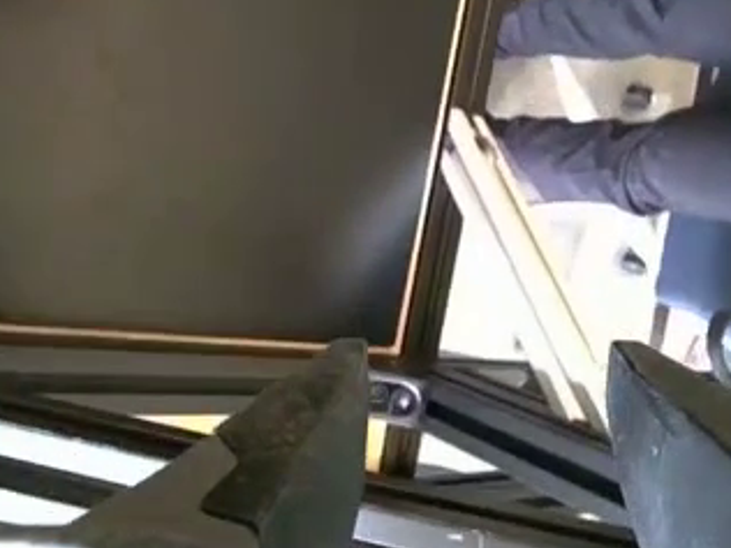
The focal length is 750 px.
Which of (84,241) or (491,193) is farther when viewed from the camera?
(491,193)

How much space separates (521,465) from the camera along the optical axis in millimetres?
238

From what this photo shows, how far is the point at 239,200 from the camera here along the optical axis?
27.2 centimetres

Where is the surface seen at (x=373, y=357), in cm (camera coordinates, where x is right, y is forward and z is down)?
(0.4, 30.6, 3.4)

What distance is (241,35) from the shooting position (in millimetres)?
262

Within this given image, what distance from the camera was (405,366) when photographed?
0.980 ft

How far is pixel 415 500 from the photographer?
0.489 feet

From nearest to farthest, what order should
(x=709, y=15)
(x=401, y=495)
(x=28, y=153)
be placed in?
1. (x=401, y=495)
2. (x=28, y=153)
3. (x=709, y=15)

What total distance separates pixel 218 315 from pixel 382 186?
3.35 inches

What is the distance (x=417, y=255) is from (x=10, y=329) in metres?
0.158

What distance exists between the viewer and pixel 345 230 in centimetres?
30.1

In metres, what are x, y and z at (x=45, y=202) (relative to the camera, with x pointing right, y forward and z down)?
(-0.097, 0.236, -0.022)

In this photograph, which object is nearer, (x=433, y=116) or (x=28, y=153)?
(x=28, y=153)

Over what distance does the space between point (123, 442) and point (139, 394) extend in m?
0.089

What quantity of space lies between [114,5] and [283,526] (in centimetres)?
21.5

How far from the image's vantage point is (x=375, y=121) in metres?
0.300

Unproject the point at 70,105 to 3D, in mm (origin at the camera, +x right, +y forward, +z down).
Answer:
(-90, 235, -52)

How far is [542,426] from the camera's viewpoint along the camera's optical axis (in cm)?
23.9

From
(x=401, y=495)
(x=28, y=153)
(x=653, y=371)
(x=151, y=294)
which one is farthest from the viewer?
(x=151, y=294)

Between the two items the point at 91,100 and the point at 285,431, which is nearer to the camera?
the point at 285,431

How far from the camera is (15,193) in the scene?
0.756ft

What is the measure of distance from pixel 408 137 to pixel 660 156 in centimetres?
56.4

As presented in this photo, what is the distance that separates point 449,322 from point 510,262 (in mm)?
47
